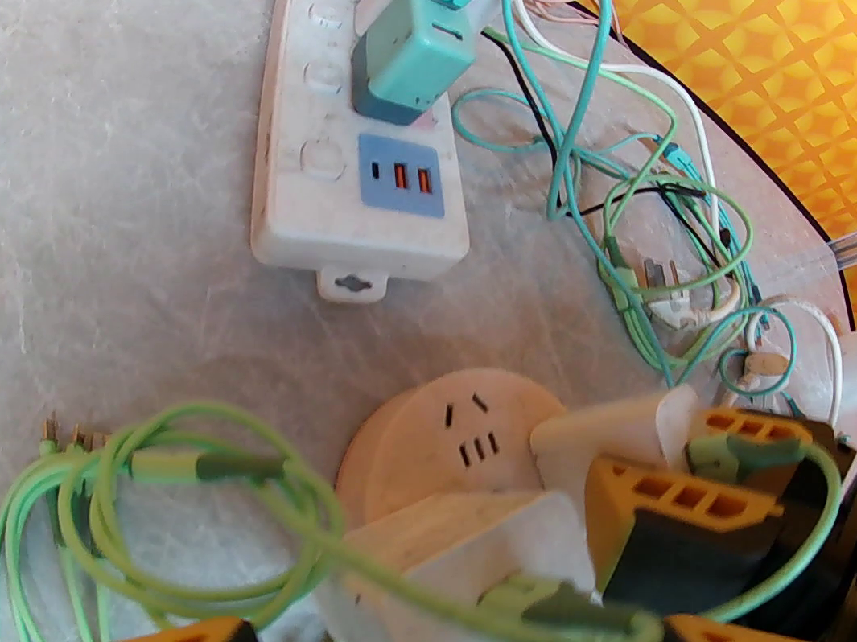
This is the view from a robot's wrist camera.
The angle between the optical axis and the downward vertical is 35°.
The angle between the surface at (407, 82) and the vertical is 2°.
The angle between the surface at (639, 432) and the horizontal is 87°.
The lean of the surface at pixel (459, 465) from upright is 85°.
